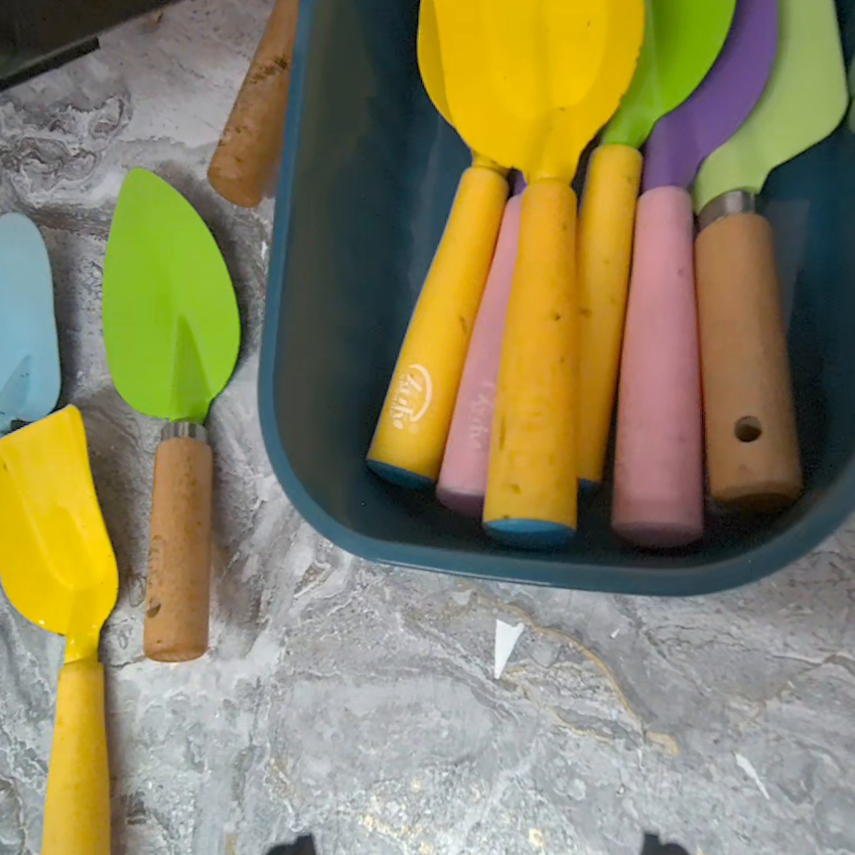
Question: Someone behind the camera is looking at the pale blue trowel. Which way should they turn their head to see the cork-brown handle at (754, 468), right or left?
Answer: Right.

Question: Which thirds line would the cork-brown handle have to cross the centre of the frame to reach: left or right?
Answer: Left.

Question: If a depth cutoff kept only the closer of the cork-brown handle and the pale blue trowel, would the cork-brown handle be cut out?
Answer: No.

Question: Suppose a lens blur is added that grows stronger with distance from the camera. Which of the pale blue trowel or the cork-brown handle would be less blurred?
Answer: The cork-brown handle.

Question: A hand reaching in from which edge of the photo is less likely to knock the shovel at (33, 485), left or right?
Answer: Right.

